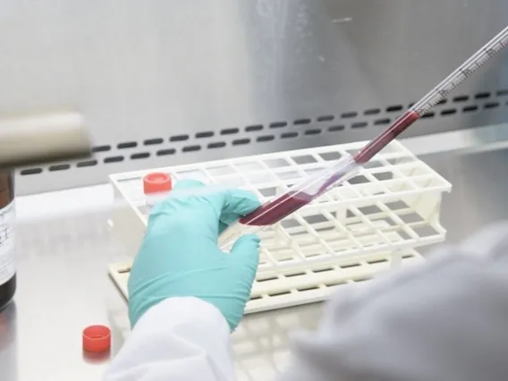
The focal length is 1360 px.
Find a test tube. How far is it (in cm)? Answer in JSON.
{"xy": [156, 188], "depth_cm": 91.7}
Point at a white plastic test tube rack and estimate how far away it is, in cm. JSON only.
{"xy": [318, 227], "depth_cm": 98.3}
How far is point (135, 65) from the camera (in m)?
1.028
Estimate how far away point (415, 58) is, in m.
1.113
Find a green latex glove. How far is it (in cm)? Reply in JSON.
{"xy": [196, 251], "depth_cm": 81.9}
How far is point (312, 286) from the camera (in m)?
0.955
